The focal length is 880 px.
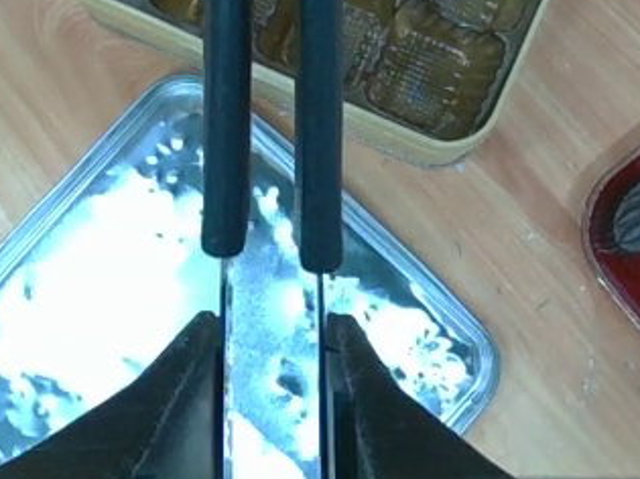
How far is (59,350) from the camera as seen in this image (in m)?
0.360

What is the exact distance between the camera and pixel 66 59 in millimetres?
367

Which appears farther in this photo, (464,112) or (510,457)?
(510,457)

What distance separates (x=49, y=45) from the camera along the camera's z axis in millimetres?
367

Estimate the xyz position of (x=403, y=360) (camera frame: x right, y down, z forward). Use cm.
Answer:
(3.4, 4.9, 35.4)

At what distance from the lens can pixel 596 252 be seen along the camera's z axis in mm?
352

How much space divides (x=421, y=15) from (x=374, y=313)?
12.0 centimetres

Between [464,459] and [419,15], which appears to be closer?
[464,459]

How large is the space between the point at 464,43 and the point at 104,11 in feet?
0.452

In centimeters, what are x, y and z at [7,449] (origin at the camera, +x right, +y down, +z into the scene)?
(-12.9, 8.7, 36.0)

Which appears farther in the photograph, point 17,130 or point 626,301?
point 17,130

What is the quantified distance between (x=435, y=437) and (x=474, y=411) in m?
0.267

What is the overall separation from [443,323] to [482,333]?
0.016 meters

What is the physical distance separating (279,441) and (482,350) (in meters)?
0.090

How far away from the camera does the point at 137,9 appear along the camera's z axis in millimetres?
309

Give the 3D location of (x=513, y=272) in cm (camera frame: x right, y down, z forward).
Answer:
(7.8, 1.3, 35.7)

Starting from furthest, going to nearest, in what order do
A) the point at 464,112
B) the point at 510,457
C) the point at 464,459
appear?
1. the point at 510,457
2. the point at 464,112
3. the point at 464,459

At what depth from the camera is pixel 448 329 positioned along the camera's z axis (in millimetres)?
354

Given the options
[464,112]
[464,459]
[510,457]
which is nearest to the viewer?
[464,459]

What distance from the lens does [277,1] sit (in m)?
0.341

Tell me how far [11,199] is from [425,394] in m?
0.190

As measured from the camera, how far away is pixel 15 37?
368 millimetres

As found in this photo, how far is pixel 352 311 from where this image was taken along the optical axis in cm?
35.6
